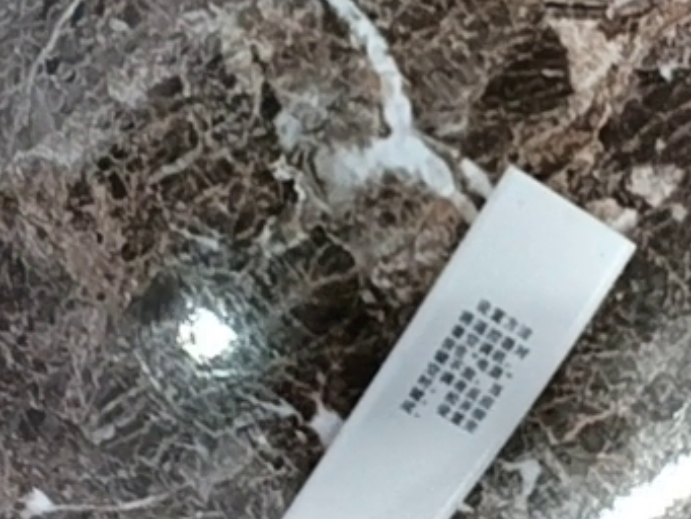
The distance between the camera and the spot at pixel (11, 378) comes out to 15.2 centimetres.
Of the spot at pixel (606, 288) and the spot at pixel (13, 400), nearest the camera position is the spot at pixel (606, 288).
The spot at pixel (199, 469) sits 14.7 centimetres from the camera.
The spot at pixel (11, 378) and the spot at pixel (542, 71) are 13.6 centimetres apart.
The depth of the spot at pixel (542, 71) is 12.6 centimetres.
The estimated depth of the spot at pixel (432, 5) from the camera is 12.7 centimetres.
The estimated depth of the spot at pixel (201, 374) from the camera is 14.4 centimetres.
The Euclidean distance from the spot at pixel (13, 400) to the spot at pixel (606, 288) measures 13.5 centimetres.
